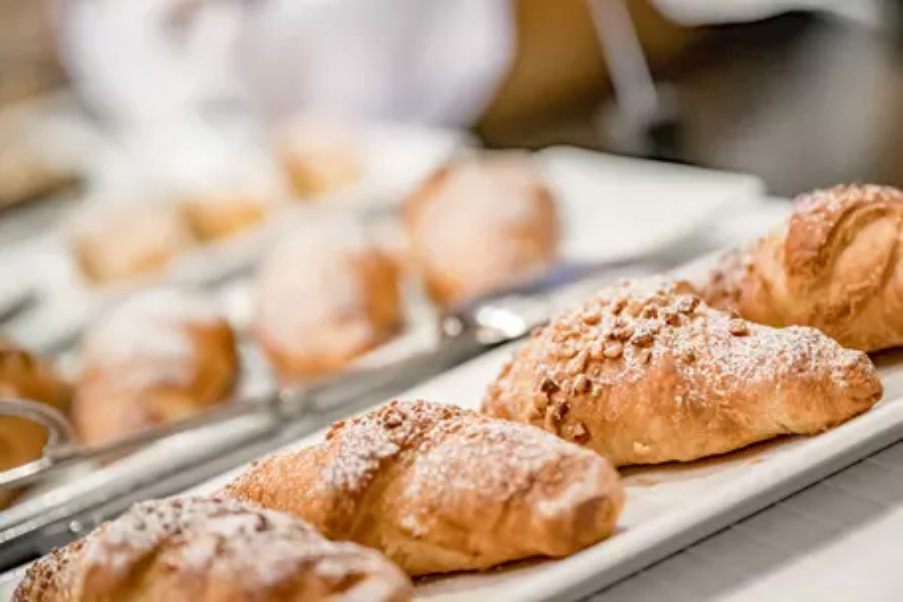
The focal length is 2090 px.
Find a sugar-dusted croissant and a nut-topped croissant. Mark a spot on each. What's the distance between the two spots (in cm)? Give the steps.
Sugar-dusted croissant: pixel (442, 490), depth ≈ 68.2 cm
Nut-topped croissant: pixel (678, 379), depth ≈ 71.5 cm
Gap in the image plane ≈ 8.8 cm
Depth gap = 71.5 − 68.2 = 3.3 cm
Total distance = √(gap in the image plane² + depth gap²) = √(8.8² + 3.3²) = 9.4 cm
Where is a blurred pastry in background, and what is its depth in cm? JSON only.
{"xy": [153, 365], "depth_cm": 101.5}
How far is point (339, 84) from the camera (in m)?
1.390
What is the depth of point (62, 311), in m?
1.171
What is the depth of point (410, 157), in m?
1.270
